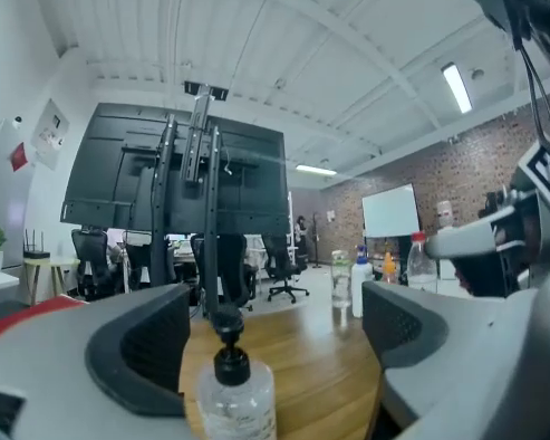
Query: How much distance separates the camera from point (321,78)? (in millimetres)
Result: 1951
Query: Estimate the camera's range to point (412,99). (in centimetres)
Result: 208.7
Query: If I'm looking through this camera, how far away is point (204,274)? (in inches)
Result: 28.8
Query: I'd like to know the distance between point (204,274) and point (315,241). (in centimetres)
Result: 546.9
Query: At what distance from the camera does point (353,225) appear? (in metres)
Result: 4.854
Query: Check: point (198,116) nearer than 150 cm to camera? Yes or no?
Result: Yes.
